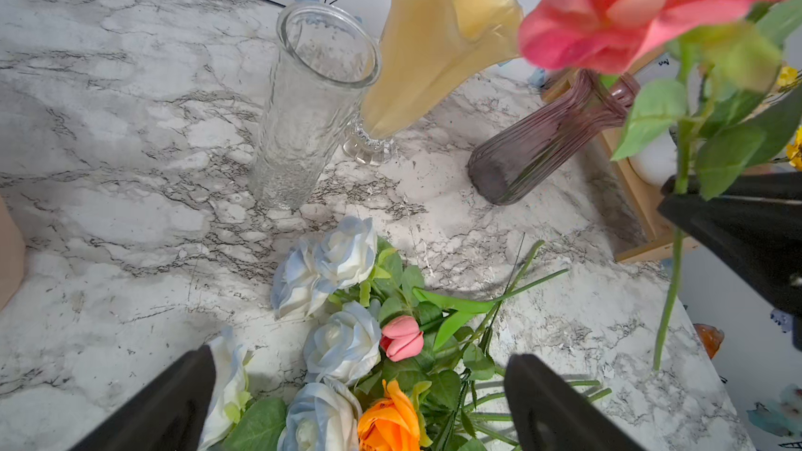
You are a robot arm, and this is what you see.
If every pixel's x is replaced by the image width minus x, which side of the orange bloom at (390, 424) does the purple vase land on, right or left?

left

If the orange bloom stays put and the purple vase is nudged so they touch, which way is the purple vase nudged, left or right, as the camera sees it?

left

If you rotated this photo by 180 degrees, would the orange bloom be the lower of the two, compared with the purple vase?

no

